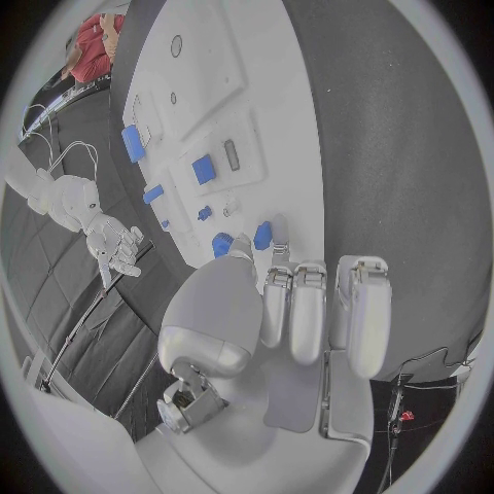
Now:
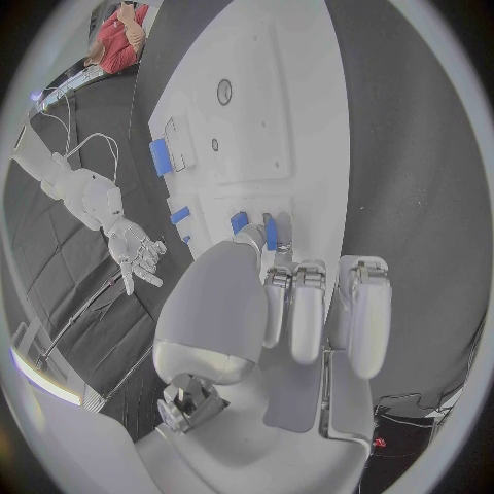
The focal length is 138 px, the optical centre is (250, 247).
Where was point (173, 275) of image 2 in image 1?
[168, 281]
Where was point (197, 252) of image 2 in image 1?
[179, 239]
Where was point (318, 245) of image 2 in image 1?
[292, 157]
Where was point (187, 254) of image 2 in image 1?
[173, 247]
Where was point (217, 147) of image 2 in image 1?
[175, 99]
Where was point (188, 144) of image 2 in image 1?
[154, 115]
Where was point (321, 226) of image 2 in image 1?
[290, 131]
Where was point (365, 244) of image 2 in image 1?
[350, 137]
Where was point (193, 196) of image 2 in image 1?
[164, 168]
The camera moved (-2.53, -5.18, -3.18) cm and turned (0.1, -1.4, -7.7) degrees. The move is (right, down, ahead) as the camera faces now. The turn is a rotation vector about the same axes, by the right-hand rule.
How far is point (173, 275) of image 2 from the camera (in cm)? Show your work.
In image 1: (168, 281)
Lens distortion: too large to triangulate
Depth ≈ 107.3 cm
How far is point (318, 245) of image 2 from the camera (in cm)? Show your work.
In image 1: (292, 157)
Lens distortion: too large to triangulate
Depth ≈ 13.3 cm
